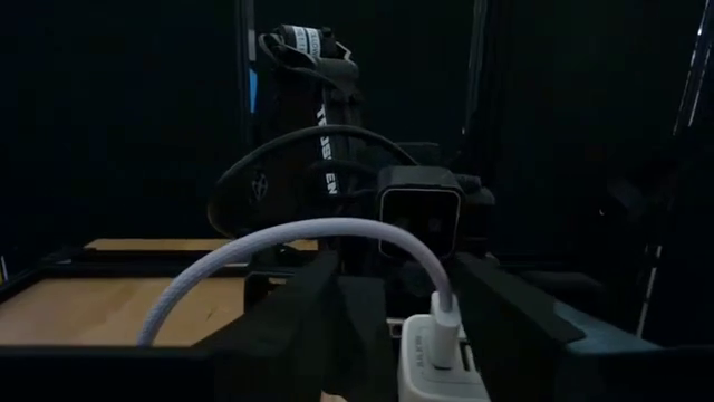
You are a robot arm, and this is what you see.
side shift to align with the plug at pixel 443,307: Right 15 mm
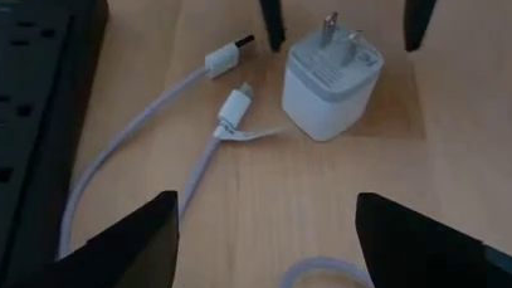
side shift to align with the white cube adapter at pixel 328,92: Right 30 mm
